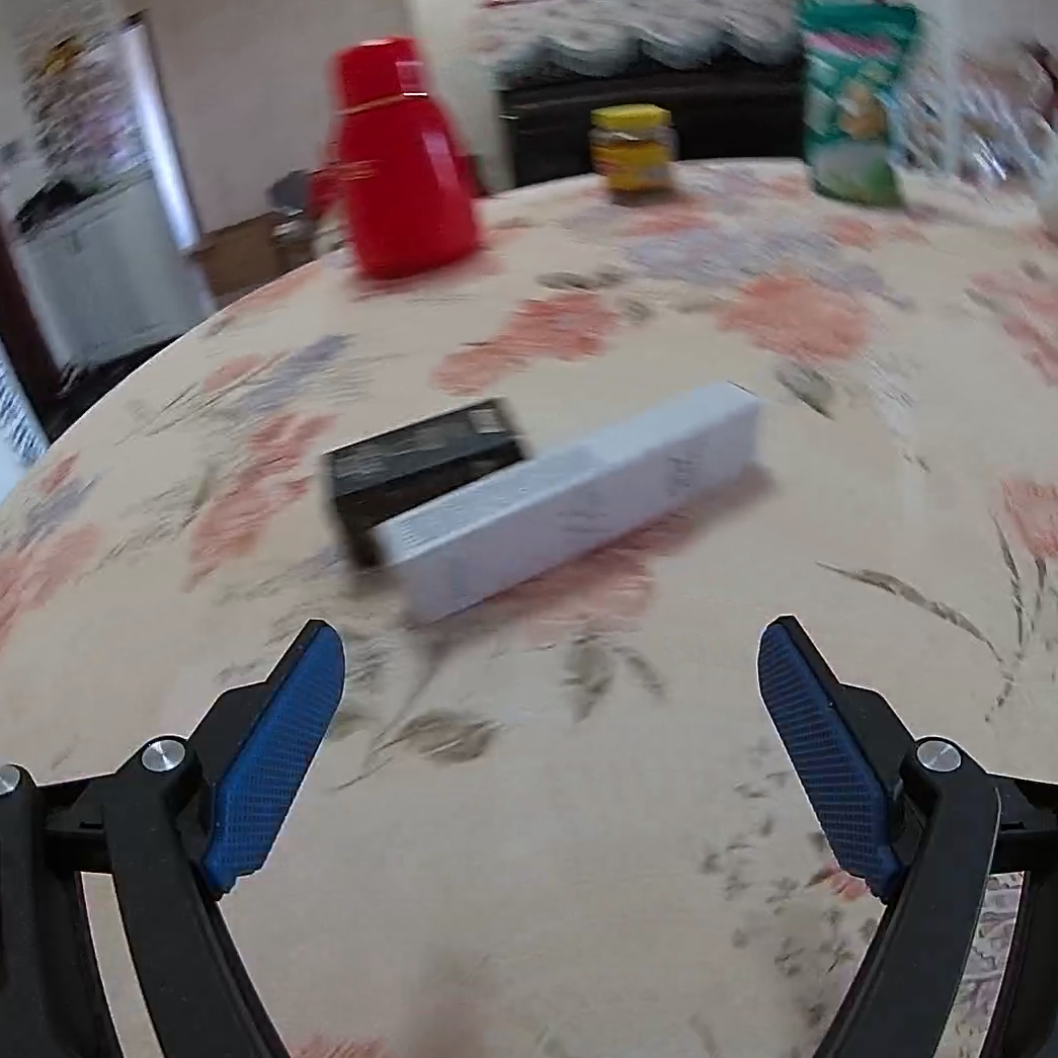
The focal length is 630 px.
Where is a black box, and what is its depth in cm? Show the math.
Location: (387, 473)
Opposite edges: (336, 514), (522, 449)
Span in the image = √((522 - 336)² + (514 - 449)²) = 197 px
True span ≈ 7.9 cm
Distance from the camera = focal length × true span / span in the image = 630 × 7.9 / 197 = 25.3 cm
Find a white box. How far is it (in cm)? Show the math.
Location: (550, 509)
Opposite edges: (557, 448), (600, 545)
Span in the image = √((600 - 557)² + (545 - 448)²) = 106 px
True span ≈ 4.1 cm
Distance from the camera = focal length × true span / span in the image = 630 × 4.1 / 106 = 24.4 cm
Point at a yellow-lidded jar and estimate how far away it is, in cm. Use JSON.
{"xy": [635, 144], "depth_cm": 62.4}
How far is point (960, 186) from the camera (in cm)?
66.2
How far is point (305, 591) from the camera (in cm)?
24.7
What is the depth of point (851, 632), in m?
0.192
